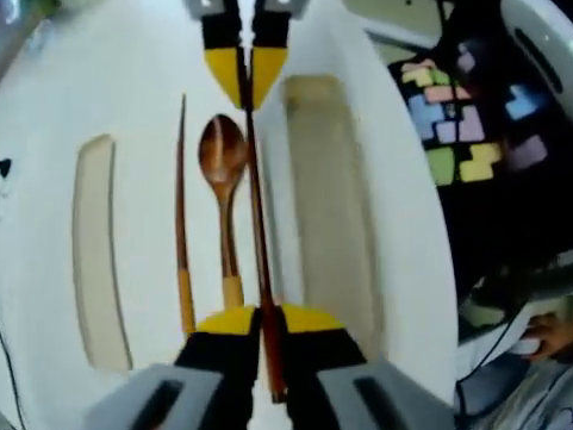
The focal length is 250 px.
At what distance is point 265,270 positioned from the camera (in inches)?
5.39

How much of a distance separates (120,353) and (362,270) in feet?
0.691

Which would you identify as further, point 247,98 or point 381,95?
point 381,95

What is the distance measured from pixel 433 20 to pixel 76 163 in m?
2.274

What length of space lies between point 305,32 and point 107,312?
1.177ft

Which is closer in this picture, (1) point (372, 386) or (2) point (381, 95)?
(1) point (372, 386)

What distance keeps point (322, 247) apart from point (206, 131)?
0.127 m

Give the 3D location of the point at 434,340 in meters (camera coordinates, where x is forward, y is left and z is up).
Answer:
(0.154, -0.118, -0.101)

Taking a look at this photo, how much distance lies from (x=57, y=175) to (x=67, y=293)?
0.469 ft

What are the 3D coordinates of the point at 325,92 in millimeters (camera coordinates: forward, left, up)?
(202, -37, 109)

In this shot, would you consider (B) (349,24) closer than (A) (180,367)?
No

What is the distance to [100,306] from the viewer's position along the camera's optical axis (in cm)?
16.6

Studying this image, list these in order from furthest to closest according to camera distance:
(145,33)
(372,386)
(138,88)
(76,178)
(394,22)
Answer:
(394,22)
(145,33)
(138,88)
(76,178)
(372,386)

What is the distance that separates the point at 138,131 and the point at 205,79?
0.088 m

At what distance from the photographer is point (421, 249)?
173 millimetres

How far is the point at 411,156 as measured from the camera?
191mm

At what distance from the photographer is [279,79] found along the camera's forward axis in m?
0.216

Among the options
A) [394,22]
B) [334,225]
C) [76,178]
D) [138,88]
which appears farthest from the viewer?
[394,22]

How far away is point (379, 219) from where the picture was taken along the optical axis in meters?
0.180

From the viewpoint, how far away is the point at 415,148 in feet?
0.634

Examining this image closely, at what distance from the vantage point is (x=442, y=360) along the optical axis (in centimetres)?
14.8

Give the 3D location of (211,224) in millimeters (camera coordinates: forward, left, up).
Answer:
(183, 57, -8)

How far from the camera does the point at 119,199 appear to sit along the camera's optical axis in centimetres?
19.1
